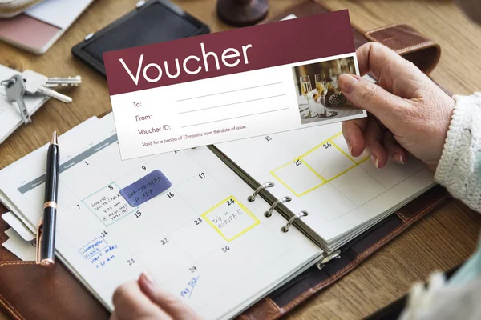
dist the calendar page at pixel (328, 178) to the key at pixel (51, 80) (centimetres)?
It comes to 29.2 cm.
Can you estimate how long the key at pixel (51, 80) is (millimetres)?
around 58 mm
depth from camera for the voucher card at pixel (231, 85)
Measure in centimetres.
Looks like 72.7 cm.
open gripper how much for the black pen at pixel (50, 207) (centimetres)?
Looks like 1.1 cm.
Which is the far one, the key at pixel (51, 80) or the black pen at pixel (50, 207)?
The key, by depth.
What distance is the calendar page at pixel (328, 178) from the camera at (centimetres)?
75.8 cm from the camera.
